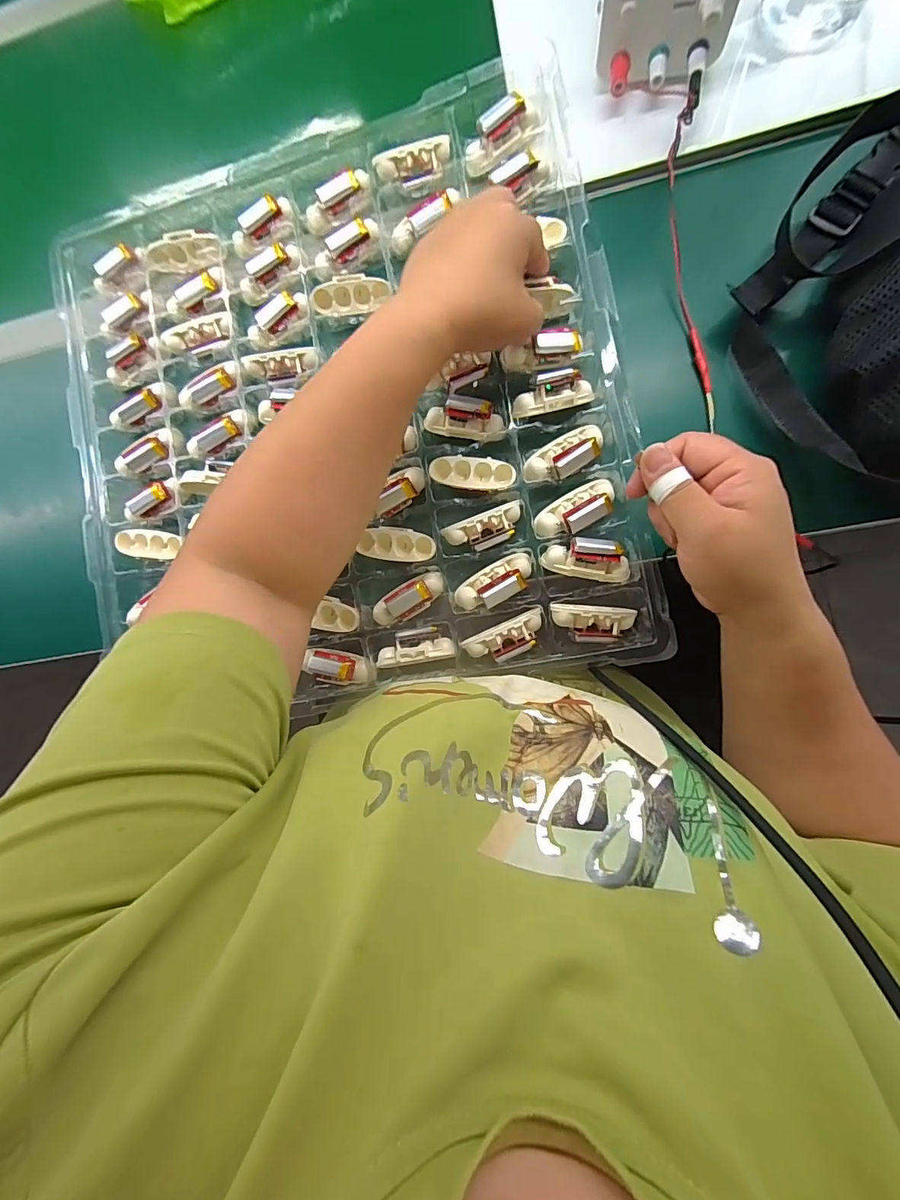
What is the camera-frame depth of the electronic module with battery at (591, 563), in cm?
34.0
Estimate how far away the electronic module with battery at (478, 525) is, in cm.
35.6
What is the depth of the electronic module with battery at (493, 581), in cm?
35.2
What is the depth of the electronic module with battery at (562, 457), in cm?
34.6
